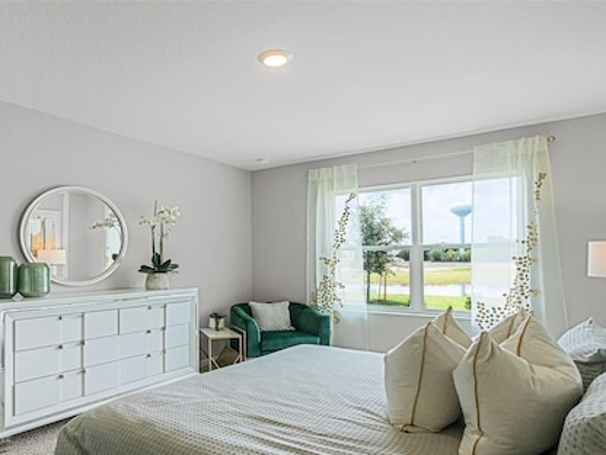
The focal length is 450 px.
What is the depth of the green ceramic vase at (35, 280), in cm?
315.4
